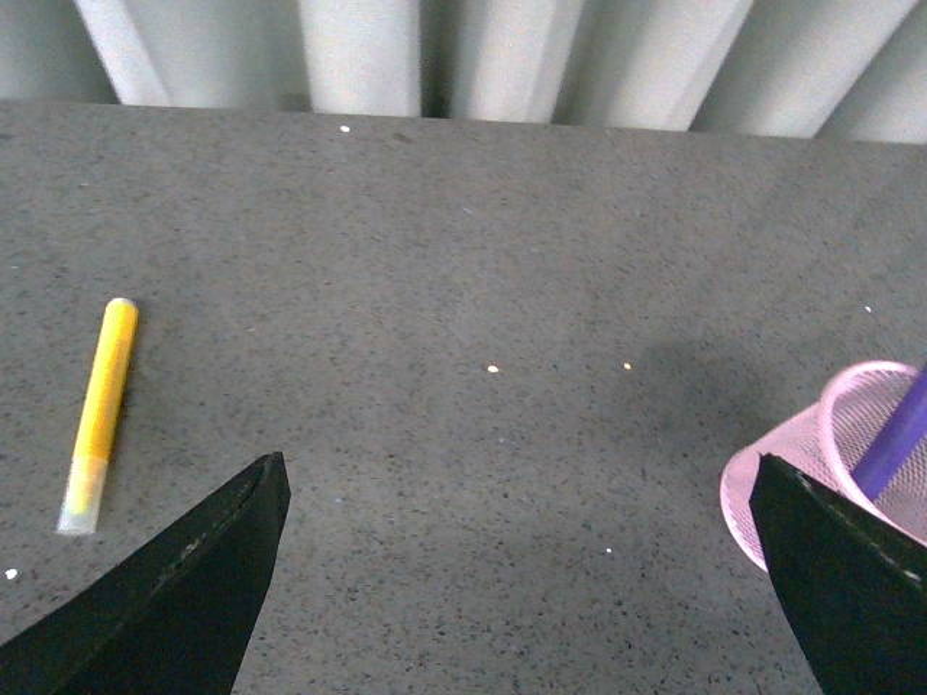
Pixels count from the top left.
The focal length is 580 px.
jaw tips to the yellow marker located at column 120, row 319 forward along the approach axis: 215 millimetres.
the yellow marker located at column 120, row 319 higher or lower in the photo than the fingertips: Higher.
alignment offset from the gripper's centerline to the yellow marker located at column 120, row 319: Left: 203 millimetres, then down: 75 millimetres.
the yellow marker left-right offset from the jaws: Left: 203 millimetres.
